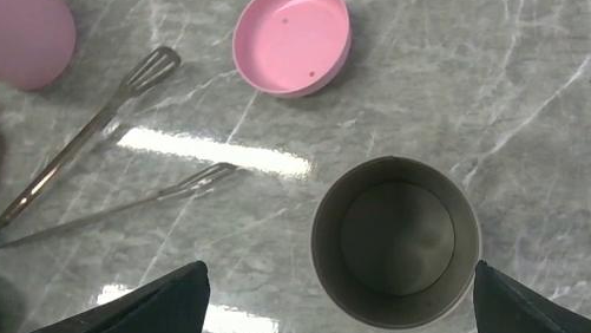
Give the lateral move that would center the gripper on the pink dotted plate @ (291, 38). In millimeters, please.
56mm left
Is the tool tip left of the pink cup @ (21, 28)?
no
Estimate how far from the lens the pink dotted plate @ (291, 38) is. In millimeters, please.
438mm
